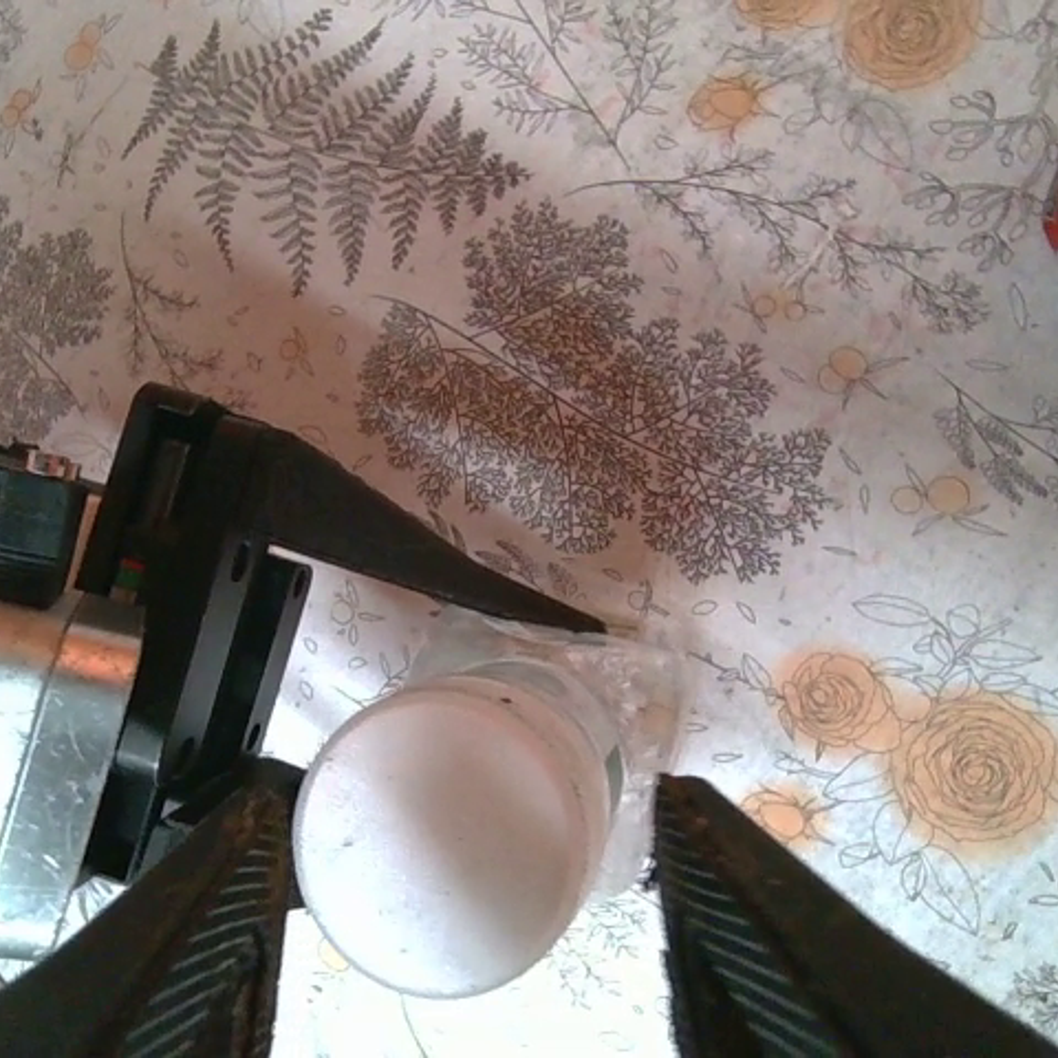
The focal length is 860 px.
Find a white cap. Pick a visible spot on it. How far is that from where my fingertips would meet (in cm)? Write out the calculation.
Where the fingertips would meet: at (470, 824), depth ≈ 9.6 cm
White cap: at (452, 805), depth ≈ 10.9 cm
Forward = object depth - fingertip depth = 10.9 - 9.6 = 1.3 cm
Right of the fingertips ≈ -0.2 cm
Down from the fingertips ≈ 0.2 cm
Straight-line distance = sqrt(forward^2 + right^2 + down^2) = sqrt(1.3^2 + (-0.2)^2 + 0.2^2) = 1.3 cm
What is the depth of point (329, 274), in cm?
30.0
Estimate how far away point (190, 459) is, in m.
0.17
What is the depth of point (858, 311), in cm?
25.4
